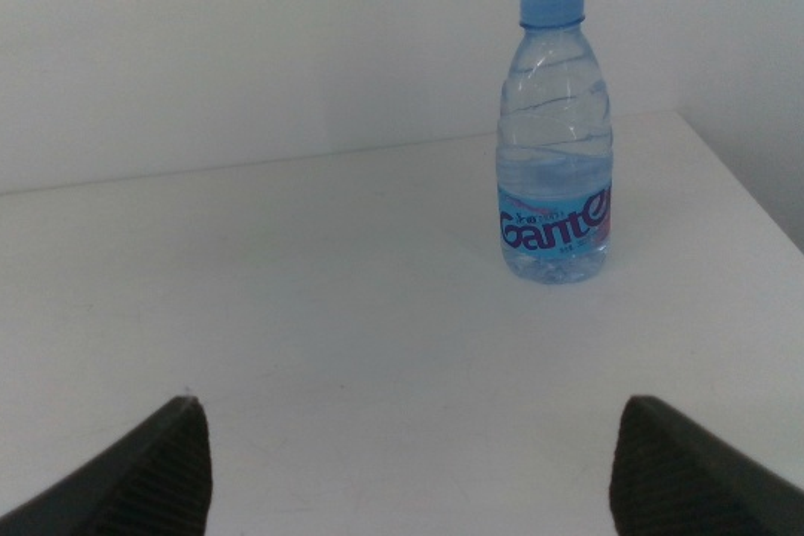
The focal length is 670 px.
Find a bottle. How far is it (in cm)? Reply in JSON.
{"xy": [556, 134], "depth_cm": 36.2}
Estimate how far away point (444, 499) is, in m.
0.287
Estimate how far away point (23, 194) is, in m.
0.665
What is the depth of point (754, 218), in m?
0.440
